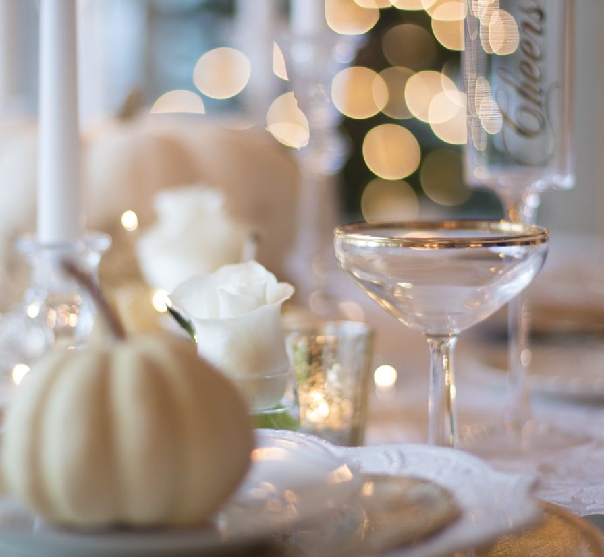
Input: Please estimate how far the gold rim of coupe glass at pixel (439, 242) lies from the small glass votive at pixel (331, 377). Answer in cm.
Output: 14.5 cm.
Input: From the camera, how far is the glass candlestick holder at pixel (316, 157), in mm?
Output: 992 mm.
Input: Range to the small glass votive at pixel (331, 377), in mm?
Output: 666 mm.
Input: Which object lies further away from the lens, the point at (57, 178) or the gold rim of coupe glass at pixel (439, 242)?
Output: The point at (57, 178).
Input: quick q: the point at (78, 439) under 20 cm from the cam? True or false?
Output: False.
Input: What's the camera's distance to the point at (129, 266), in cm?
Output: 107.3 cm.
